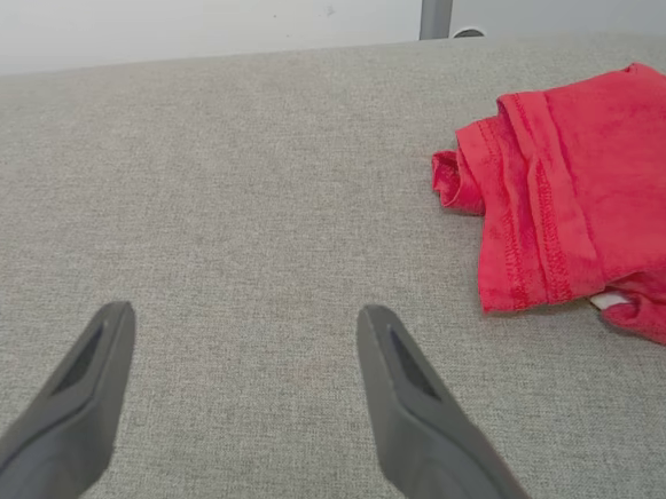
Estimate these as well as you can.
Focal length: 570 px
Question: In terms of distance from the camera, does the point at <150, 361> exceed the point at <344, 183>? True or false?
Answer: False

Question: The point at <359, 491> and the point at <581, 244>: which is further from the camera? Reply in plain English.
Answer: Of the pair the point at <359, 491> and the point at <581, 244>, the one farther out is the point at <581, 244>.

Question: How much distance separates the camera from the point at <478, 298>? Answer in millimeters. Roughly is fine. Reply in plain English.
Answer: In camera coordinates, the point at <478, 298> has a depth of 274 millimetres.

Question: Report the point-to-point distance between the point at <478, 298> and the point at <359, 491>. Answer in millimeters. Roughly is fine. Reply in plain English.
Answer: The point at <478, 298> and the point at <359, 491> are 104 millimetres apart.

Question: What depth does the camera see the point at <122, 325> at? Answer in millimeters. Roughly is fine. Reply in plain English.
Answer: The point at <122, 325> sits 93 millimetres from the camera.

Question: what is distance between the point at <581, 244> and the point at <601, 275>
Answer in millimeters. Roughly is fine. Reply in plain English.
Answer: The actual distance between the point at <581, 244> and the point at <601, 275> is close to 17 millimetres.

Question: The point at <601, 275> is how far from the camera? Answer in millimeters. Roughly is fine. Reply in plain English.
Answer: The range from the camera to the point at <601, 275> is 249 millimetres.

